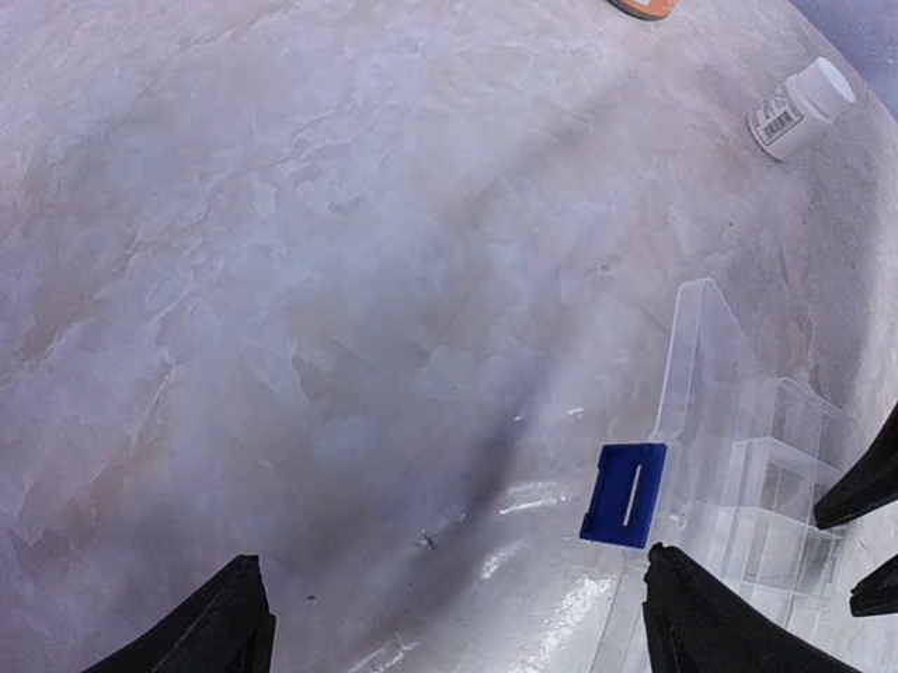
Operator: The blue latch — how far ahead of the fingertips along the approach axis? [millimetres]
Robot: 28 millimetres.
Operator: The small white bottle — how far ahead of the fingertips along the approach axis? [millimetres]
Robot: 151 millimetres.
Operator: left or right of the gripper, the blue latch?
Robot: Right.
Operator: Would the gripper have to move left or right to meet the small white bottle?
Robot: Right.
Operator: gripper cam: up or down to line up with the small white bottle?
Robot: Up.
